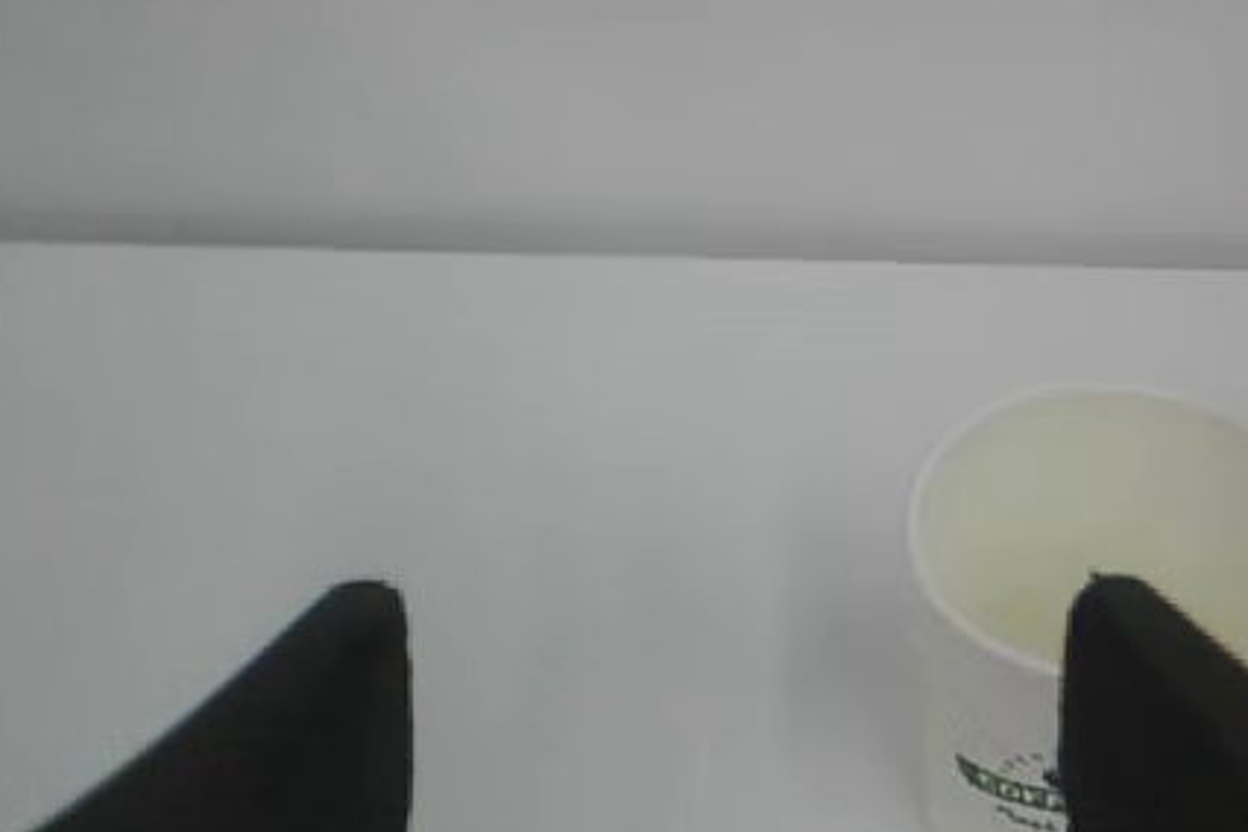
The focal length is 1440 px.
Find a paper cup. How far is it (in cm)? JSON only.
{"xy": [1064, 487], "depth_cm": 35.1}
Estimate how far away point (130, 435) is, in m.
0.479
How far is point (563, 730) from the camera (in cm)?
39.8
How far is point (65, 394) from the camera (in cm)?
49.3
